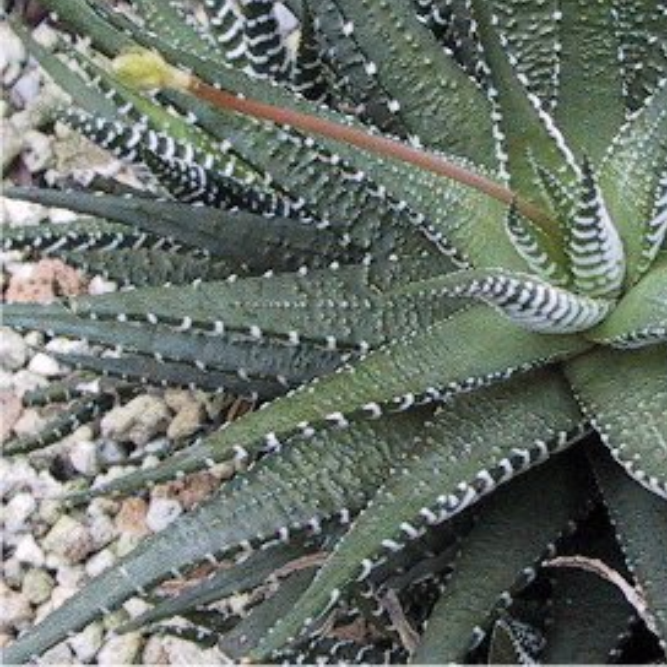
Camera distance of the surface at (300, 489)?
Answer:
30.1 cm
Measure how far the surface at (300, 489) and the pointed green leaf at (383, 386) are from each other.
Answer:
2.3 cm
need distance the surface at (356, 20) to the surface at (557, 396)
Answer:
5.8 cm
